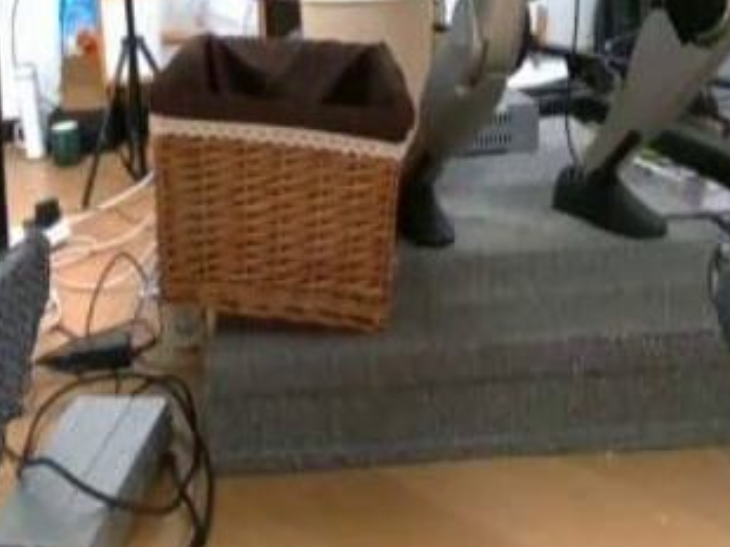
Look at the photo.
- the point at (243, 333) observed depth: 96.0 centimeters
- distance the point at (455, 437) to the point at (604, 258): 33.7 centimeters
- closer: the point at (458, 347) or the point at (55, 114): the point at (458, 347)
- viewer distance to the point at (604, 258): 112.5 centimeters
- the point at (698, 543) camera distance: 82.1 centimeters
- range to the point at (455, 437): 94.4 centimeters
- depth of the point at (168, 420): 97.2 centimeters
